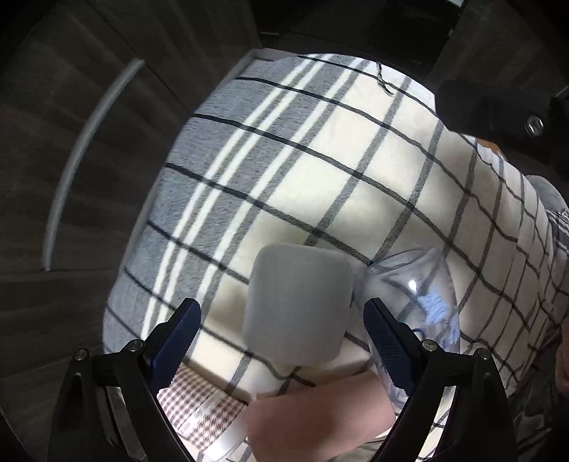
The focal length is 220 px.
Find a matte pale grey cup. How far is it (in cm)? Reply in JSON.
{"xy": [299, 295], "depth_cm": 11.2}
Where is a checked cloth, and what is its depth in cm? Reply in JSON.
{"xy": [330, 151], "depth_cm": 17.5}
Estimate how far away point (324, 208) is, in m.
0.17
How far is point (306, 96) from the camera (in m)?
0.18
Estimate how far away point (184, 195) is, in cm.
18.8
